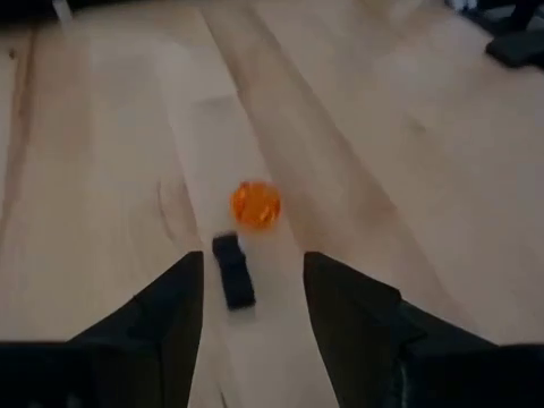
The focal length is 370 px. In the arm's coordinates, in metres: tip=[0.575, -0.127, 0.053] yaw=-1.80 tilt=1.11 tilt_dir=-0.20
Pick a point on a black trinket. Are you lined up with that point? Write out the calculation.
Black trinket: pixel (232, 272)
Where the gripper would land if lowered vertically: (263, 335)
Error right in the picture ≈ -0.011 m
Error up in the picture ≈ 0.023 m
Picture right, in the arm's axes = (cos(yaw), sin(yaw)) = (cos(-1.80), sin(-1.80)) = (-0.227, -0.974)
Picture up, in the arm's axes = (-sin(yaw), cos(yaw)) = (0.974, -0.227)
Move = error right × picture right + error up × picture up = -0.011 × (-0.227, -0.974) + 0.023 × (0.974, -0.227) = (0.025, 0.005) m
Goal = tip + move = (0.575, -0.127) + (0.025, 0.005) = (0.600, -0.122) m
Length of the move = √(0.025² + 0.005²) = 0.025 m
Lined up (within 0.02 m)? 0.025 ≥ 0.02, so no
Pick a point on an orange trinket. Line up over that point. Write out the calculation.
Orange trinket: pixel (254, 204)
Where the gripper would land if lowered vertically: (263, 335)
Error right in the picture ≈ 0.000 m
Error up in the picture ≈ 0.058 m
Picture right, in the arm's axes = (cos(yaw), sin(yaw)) = (cos(-1.80), sin(-1.80)) = (-0.227, -0.974)
Picture up, in the arm's axes = (-sin(yaw), cos(yaw)) = (0.974, -0.227)
Move = error right × picture right + error up × picture up = 0.000 × (-0.227, -0.974) + 0.058 × (0.974, -0.227) = (0.056, -0.013) m
Goal = tip + move = (0.575, -0.127) + (0.056, -0.013) = (0.631, -0.140) m
Length of the move = √(0.056² + (-0.013)²) = 0.057 m
Lined up before moving (within 0.02 m)? 0.057 ≥ 0.02, so no
